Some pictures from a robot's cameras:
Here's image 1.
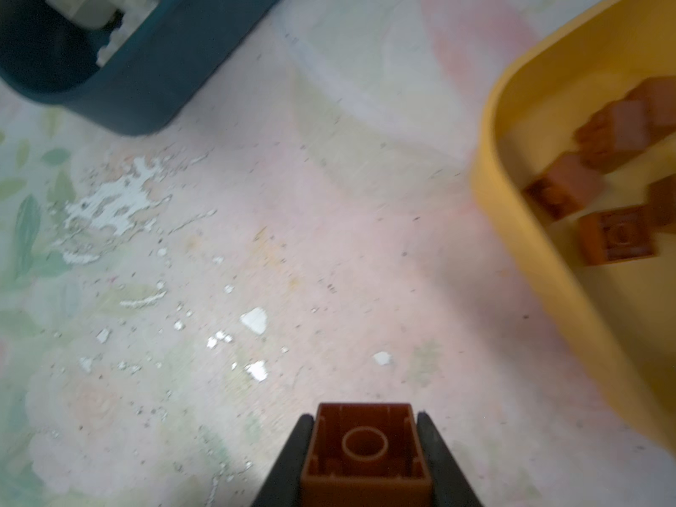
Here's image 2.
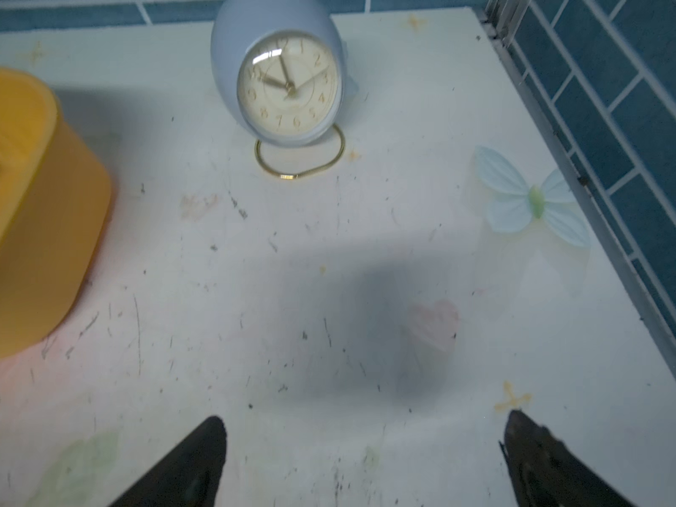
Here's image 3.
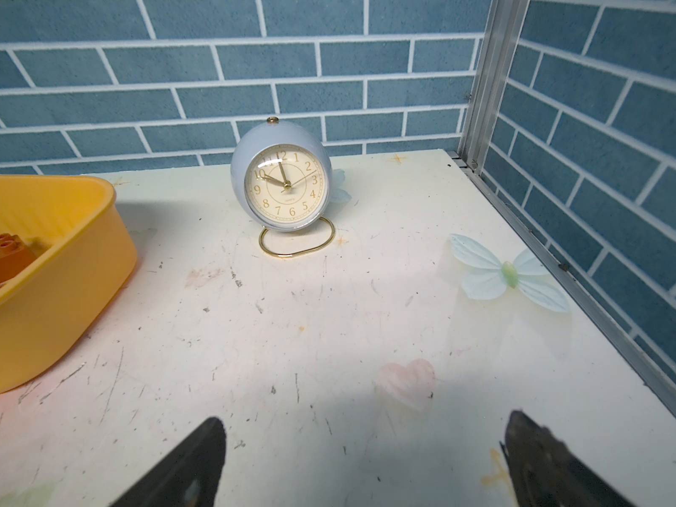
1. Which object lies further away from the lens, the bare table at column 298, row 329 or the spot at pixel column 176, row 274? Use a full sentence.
In this photo, of the bare table at column 298, row 329 and the spot at pixel column 176, row 274, the more distant one is the spot at pixel column 176, row 274.
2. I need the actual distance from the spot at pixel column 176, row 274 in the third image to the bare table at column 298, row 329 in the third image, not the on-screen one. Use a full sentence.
A string stretched from the spot at pixel column 176, row 274 in the third image to the bare table at column 298, row 329 in the third image would measure 13.2 cm.
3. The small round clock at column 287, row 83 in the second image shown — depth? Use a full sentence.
Measured from the camera, the small round clock at column 287, row 83 in the second image shown is 19.1 cm away.
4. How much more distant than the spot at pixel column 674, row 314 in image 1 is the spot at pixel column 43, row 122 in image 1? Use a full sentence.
The additional distance from the camera to the spot at pixel column 43, row 122 in image 1, beyond the spot at pixel column 674, row 314 in image 1, is 9.4 cm.
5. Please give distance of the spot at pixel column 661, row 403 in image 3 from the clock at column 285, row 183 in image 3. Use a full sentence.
A string stretched from the spot at pixel column 661, row 403 in image 3 to the clock at column 285, row 183 in image 3 would measure 30.4 cm.
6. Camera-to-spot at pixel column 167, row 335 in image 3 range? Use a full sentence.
In camera coordinates, the spot at pixel column 167, row 335 in image 3 has a depth of 22.3 cm.
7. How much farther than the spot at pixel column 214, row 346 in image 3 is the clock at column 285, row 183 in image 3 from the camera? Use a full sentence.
The additional distance from the camera to the clock at column 285, row 183 in image 3, beyond the spot at pixel column 214, row 346 in image 3, is 3.4 cm.
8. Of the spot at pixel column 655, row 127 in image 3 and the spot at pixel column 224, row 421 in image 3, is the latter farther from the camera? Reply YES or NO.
NO
